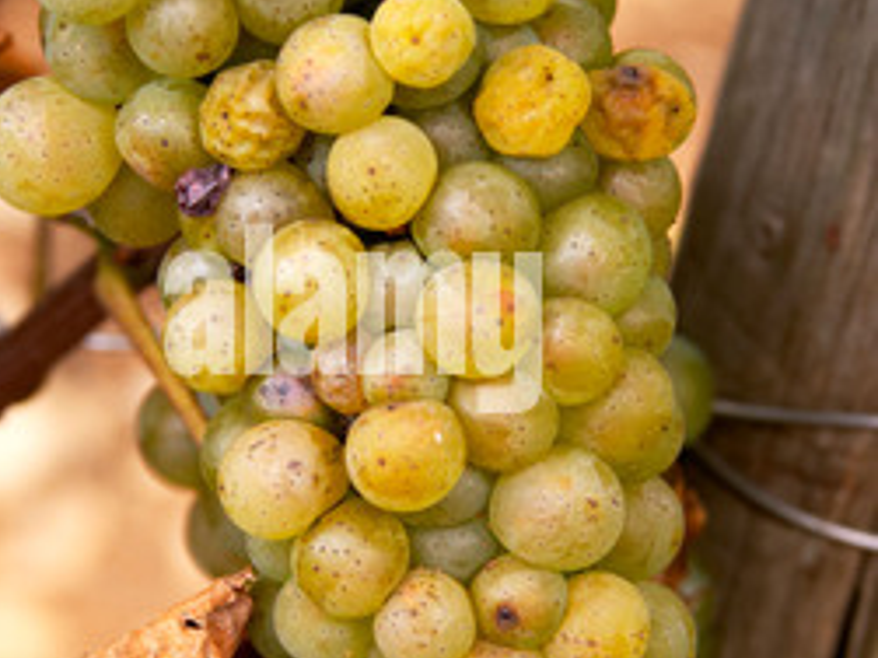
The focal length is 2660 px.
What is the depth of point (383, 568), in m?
0.265
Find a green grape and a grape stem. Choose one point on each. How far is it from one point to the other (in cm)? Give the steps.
Green grape: pixel (47, 148), depth: about 27.0 cm
Grape stem: pixel (145, 341), depth: about 31.8 cm
Gap across the image: about 2.0 cm
Depth gap = 31.8 - 27.0 = 4.8 cm
Total distance = sqrt(gap across the image^2 + depth gap^2) = sqrt(2.0^2 + 4.8^2) = 5.2 cm
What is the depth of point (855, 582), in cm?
34.9
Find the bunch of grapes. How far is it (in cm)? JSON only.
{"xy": [376, 271], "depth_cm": 26.5}
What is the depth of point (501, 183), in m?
0.265
